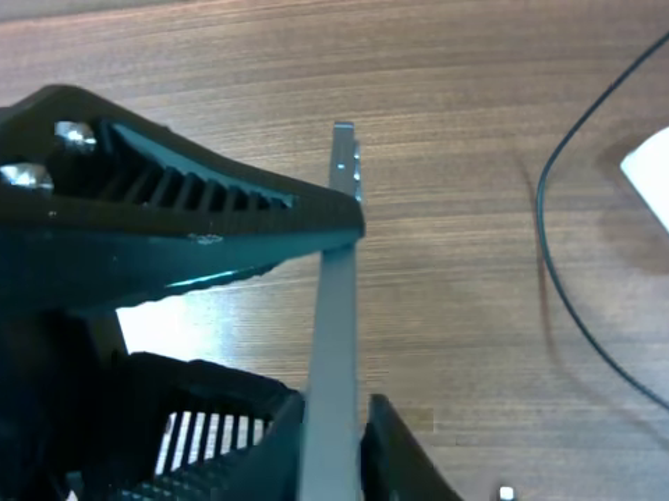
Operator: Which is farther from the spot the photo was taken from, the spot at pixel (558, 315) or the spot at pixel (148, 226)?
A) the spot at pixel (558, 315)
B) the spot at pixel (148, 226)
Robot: A
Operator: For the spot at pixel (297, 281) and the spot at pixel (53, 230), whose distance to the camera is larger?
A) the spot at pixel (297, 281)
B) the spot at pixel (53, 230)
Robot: A
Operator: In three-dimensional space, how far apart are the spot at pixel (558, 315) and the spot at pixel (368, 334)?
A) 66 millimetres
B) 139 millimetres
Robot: B
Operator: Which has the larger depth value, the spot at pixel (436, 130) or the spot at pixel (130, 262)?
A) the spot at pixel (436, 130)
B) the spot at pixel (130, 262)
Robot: A
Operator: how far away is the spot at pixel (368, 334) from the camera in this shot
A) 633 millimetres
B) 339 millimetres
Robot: B
